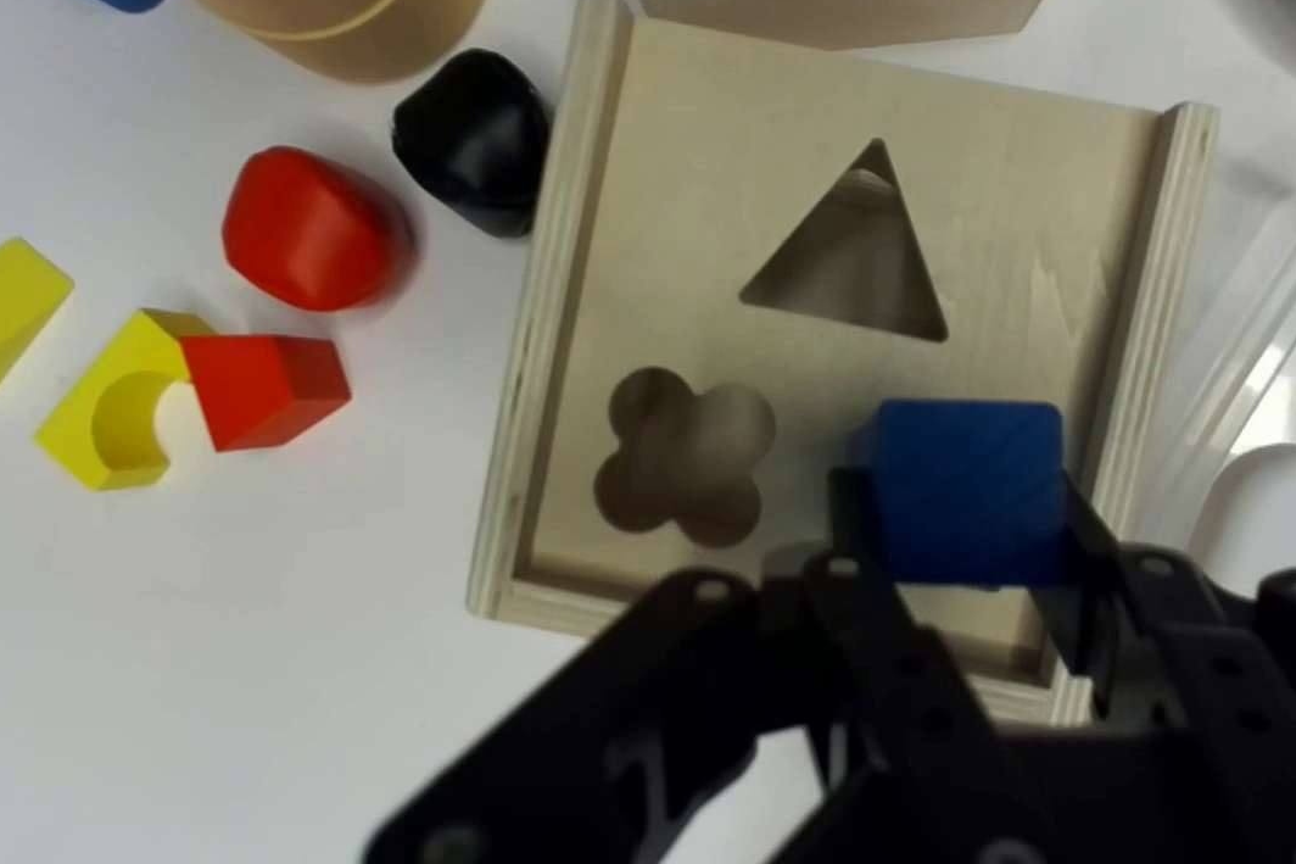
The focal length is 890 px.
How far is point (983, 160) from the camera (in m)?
0.200
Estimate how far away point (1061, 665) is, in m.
0.203
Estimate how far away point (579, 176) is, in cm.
19.1
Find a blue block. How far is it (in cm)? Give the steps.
Location: (961, 457)
Endpoints: (873, 492), (1064, 496)
Apparent size = √((1064 - 873)² + (496 - 492)²) = 191 px
Physical size ≈ 3.2 cm
Distance from the camera = focal length · physical size / apparent size = 890 · 3.2 / 191 = 14.9 cm
